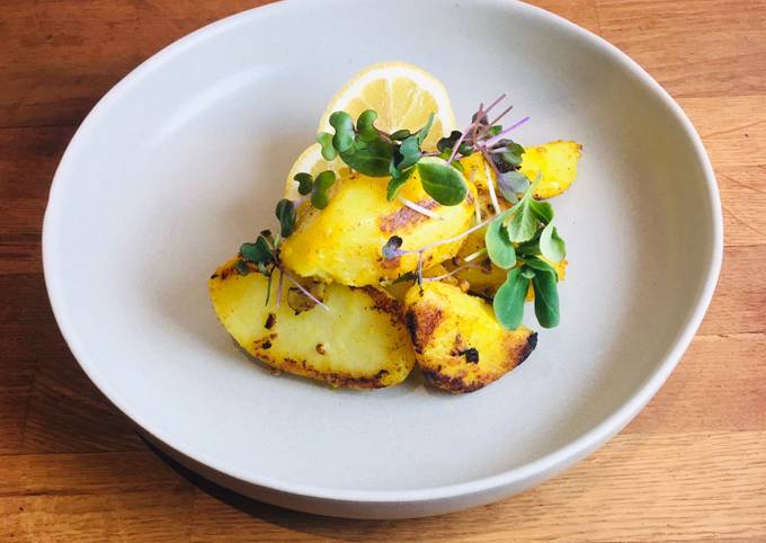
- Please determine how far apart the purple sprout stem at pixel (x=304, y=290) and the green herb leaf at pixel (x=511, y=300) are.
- approx. 7.8 centimeters
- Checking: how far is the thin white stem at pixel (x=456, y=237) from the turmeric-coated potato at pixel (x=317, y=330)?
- approx. 6.4 centimeters
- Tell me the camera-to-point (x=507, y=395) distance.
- approx. 51.3 centimeters
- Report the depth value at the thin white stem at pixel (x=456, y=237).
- approx. 50.4 centimeters
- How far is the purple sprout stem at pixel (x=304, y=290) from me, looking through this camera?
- approx. 50.7 centimeters
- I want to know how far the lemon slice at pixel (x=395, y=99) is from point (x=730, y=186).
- approx. 15.7 centimeters
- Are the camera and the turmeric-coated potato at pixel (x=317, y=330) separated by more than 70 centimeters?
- no
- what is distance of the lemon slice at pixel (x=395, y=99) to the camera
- approx. 54.9 centimeters
